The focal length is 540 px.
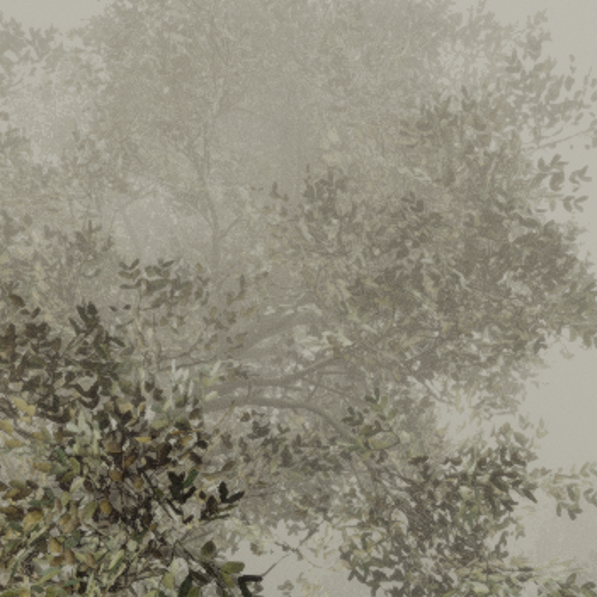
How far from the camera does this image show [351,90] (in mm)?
9776

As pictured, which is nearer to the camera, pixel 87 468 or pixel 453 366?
pixel 87 468

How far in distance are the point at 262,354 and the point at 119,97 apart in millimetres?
5726

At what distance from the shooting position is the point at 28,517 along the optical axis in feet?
11.1

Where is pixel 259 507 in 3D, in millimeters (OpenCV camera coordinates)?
(-794, 4380, 11022)

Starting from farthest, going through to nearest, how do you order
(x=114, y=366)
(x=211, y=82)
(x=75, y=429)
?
(x=211, y=82)
(x=114, y=366)
(x=75, y=429)

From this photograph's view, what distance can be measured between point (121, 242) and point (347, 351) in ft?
28.5

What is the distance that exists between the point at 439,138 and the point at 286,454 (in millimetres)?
4559

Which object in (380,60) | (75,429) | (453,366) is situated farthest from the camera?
(453,366)

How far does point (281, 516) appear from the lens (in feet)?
36.5

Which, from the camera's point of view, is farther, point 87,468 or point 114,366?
point 114,366

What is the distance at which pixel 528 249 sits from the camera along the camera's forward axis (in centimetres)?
645

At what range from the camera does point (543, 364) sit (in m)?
8.52

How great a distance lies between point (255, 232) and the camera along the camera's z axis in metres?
12.1

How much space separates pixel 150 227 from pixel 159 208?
1214mm

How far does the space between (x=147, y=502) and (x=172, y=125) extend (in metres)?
7.56

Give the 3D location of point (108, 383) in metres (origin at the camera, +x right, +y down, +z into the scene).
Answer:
(-1.90, 0.88, 5.56)

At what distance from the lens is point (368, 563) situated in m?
6.16

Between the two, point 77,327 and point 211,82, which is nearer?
point 77,327

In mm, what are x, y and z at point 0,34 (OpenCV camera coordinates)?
(-5470, -4809, 10984)

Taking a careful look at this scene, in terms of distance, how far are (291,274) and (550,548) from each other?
3030cm

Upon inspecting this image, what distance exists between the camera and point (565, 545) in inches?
1223

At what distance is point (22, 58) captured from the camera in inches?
440
